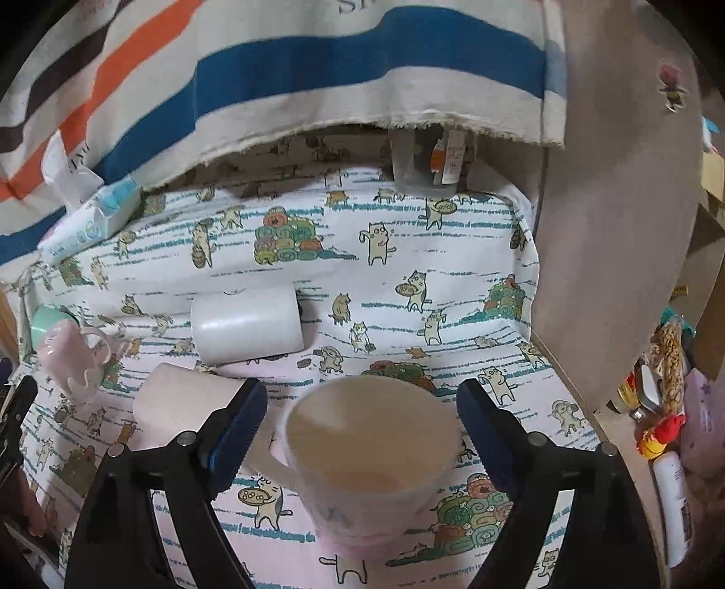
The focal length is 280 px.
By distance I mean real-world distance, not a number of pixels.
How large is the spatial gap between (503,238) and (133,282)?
49.0 cm

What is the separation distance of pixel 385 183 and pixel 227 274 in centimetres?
22.0

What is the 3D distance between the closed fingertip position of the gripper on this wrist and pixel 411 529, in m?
0.132

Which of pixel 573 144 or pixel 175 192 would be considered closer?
pixel 573 144

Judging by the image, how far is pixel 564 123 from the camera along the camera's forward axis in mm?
180

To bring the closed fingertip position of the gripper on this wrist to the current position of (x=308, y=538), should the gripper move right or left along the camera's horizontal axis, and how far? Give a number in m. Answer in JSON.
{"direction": "left", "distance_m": 0.040}

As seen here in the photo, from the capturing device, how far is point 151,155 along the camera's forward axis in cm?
26.1

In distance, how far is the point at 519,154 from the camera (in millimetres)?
294

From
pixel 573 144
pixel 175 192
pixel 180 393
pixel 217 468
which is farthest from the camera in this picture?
pixel 175 192

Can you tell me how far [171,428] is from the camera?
154 mm

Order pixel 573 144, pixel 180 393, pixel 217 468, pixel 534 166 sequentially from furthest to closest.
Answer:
pixel 534 166
pixel 573 144
pixel 180 393
pixel 217 468

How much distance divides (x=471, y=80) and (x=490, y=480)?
1.072ft

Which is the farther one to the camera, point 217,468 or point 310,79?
point 310,79

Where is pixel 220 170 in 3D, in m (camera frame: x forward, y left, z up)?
(0.368, 0.229, 0.219)

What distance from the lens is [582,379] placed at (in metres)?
0.231

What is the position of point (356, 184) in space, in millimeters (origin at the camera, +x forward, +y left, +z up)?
(323, 8, 151)

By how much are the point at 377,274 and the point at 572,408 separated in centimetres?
27.4

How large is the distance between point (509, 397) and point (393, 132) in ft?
0.986

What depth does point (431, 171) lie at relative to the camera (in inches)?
10.14

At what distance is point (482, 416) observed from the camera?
85mm

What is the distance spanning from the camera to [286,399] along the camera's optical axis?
253mm

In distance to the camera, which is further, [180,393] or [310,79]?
[310,79]

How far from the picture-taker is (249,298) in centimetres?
26.2

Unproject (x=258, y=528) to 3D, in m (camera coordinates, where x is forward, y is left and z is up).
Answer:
(0.146, 0.077, -0.165)

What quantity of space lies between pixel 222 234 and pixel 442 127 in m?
0.257

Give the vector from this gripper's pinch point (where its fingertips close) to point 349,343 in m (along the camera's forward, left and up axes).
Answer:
(0.213, 0.018, -0.010)

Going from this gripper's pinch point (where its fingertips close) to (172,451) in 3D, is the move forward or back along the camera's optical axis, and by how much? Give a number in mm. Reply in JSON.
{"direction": "back", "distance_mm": 69}
